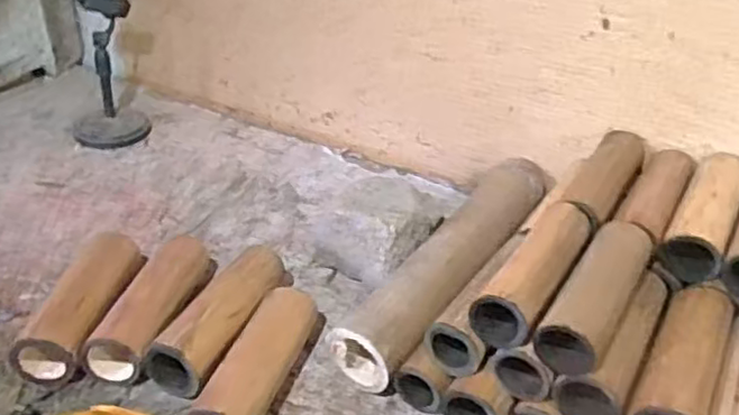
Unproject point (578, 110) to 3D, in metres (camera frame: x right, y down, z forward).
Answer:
(0.252, -0.117, 0.867)

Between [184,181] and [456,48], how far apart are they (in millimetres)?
405

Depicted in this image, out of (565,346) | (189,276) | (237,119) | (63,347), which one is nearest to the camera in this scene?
(565,346)

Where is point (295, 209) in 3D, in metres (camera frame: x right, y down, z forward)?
(-0.097, 0.002, 0.947)

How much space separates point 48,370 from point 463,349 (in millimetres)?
379

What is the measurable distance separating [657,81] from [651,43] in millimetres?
43

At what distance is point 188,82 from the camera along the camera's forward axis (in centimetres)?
118.6

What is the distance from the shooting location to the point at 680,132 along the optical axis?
0.807 metres

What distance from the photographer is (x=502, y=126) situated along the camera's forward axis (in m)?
0.930

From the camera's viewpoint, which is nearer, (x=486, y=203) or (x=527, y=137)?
(x=486, y=203)

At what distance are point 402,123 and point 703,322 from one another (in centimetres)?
49.2

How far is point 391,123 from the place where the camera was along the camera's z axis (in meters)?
1.016

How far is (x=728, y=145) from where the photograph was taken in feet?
2.582

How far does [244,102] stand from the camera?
114.4cm

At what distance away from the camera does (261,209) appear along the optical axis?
94.6 cm

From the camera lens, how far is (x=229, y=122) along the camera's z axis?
1153 millimetres

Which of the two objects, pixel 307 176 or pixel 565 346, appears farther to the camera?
pixel 307 176

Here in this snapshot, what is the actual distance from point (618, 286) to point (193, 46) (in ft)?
2.602

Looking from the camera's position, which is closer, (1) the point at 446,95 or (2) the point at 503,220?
(2) the point at 503,220

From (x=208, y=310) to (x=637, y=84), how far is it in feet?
1.742

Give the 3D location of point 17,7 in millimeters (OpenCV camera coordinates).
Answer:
(-565, -321, 1153)

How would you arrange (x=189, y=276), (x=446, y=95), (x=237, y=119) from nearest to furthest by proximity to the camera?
(x=189, y=276) < (x=446, y=95) < (x=237, y=119)

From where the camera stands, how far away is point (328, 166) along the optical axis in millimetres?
1033
